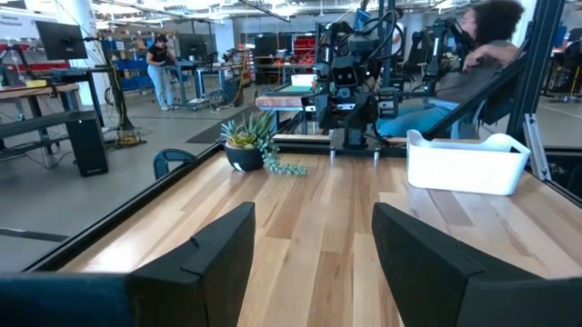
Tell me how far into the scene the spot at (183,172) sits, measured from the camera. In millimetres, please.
652
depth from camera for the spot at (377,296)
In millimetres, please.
316
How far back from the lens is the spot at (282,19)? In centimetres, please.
470.2
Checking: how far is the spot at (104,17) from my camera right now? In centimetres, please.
459.2
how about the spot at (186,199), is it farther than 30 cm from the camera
yep
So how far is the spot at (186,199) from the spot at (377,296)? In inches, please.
14.9
